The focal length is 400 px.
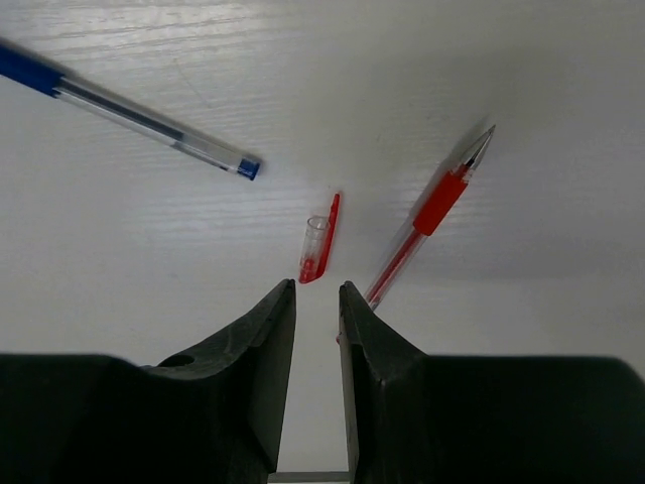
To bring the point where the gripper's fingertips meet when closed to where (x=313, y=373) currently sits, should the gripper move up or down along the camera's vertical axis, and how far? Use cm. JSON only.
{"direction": "down", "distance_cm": 6.4}

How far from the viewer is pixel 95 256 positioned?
0.202 metres

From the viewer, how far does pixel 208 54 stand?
151mm

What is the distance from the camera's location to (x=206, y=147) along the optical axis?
0.549 ft

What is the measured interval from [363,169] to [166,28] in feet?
0.309

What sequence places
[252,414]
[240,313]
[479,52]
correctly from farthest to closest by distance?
1. [240,313]
2. [479,52]
3. [252,414]

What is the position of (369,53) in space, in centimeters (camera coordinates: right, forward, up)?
(1.4, 15.0, 7.1)

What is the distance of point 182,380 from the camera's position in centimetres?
4.6

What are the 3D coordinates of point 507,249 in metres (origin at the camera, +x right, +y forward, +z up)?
(0.087, 0.195, -0.005)

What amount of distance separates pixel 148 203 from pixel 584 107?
194 millimetres

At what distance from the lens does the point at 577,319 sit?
8.56 inches

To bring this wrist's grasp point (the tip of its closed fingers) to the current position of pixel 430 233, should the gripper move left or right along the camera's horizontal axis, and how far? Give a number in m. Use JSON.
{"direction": "right", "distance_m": 0.052}

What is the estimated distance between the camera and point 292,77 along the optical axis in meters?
0.155

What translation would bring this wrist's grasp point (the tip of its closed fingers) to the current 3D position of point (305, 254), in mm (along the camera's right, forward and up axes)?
(-7, 49, 11)

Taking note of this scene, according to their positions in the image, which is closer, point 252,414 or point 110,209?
point 252,414

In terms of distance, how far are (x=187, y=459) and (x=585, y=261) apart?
8.11 inches

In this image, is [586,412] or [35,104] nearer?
[586,412]

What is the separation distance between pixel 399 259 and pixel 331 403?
0.122m

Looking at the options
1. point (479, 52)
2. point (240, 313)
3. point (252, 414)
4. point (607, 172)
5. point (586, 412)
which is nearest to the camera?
point (586, 412)

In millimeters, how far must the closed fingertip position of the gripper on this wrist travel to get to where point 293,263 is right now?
55

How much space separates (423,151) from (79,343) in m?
0.226

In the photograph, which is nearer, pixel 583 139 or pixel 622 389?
pixel 622 389

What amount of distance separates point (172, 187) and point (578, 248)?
0.647 feet

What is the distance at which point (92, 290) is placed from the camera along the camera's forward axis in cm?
21.5

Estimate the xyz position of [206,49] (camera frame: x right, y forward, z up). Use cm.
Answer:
(-4.8, 15.1, 7.3)

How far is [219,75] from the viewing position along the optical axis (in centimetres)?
15.5

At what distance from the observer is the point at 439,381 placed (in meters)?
0.033
